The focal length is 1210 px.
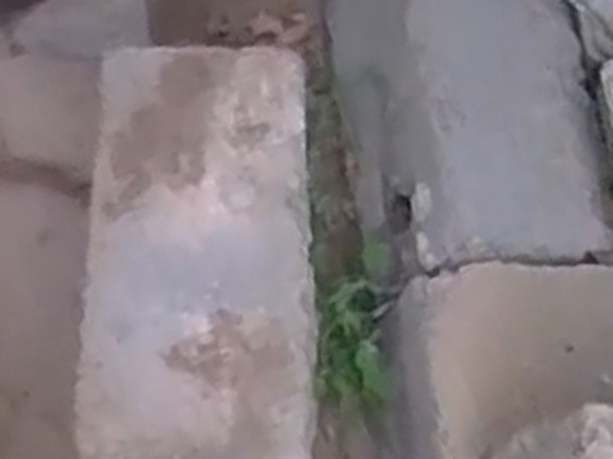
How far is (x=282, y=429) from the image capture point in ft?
3.147

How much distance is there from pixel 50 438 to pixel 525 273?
1.534 ft

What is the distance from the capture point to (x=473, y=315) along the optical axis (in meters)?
1.021

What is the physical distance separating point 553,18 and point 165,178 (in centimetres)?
41.3

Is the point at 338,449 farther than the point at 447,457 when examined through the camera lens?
Yes

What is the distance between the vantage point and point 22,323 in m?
1.185

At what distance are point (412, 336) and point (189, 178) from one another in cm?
23.5

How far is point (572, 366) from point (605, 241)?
0.421ft

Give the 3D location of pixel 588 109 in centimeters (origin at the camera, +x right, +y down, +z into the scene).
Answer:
(26.2, -11.2, 111.8)

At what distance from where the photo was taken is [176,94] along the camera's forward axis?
1.084 metres

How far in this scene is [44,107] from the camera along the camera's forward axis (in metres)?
1.268

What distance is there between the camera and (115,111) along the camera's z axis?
41.33 inches

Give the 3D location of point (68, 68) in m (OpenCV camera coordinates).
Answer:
(-0.246, -0.167, 1.259)

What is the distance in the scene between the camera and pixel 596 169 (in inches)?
43.08

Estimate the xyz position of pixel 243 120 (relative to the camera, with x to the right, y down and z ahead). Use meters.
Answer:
(-0.055, -0.096, 1.063)

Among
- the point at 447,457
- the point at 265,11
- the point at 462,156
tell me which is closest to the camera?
the point at 447,457

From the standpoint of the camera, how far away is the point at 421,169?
110.0 cm

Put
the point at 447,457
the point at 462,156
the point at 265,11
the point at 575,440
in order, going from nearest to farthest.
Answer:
the point at 575,440 → the point at 447,457 → the point at 462,156 → the point at 265,11

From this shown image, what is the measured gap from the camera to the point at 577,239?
1.064 metres

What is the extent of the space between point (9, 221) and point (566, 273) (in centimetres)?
56.4

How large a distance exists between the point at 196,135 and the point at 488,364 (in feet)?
1.051

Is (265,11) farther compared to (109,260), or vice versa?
(265,11)
